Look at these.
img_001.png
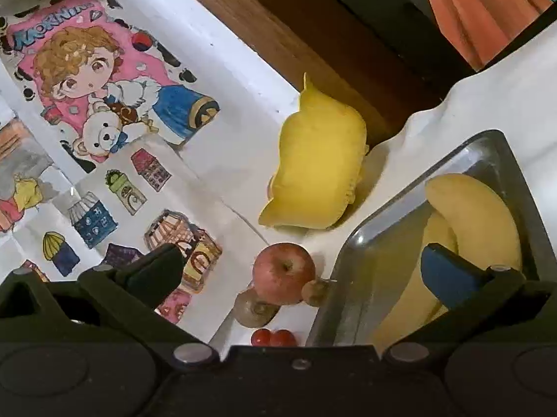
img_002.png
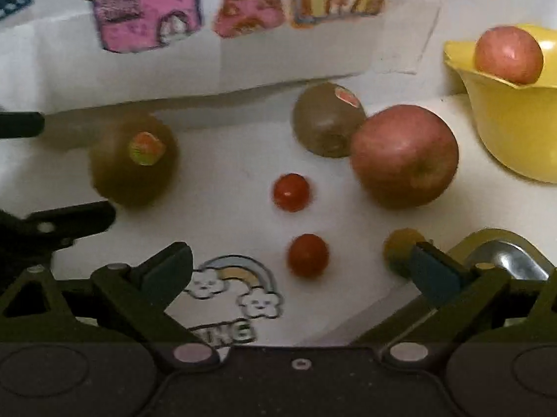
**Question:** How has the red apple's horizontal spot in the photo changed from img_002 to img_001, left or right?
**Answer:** Left

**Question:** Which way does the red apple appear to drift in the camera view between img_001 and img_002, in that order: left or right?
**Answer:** Right

